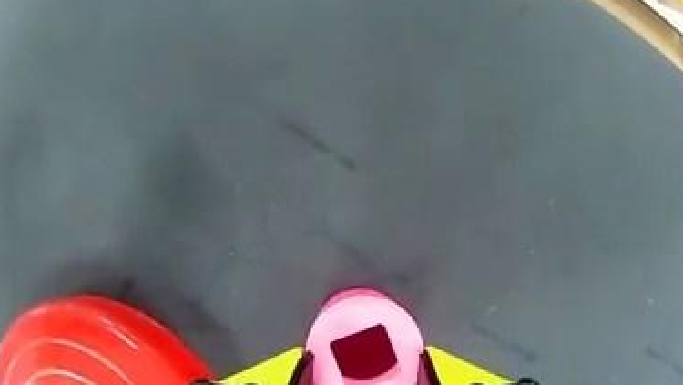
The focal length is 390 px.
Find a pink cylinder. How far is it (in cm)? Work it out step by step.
Location: (363, 373)
Edges: (306, 340), (417, 360)
Size in pixels = sqrt((417 - 306)^2 + (360 - 340)^2) = 113 px
True size ≈ 3.1 cm
Depth = focal length * true size / size in pixels = 390 * 3.1 / 113 = 10.7 cm
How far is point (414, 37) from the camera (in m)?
0.176
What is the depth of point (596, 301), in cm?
15.5
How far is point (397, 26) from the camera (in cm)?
17.7
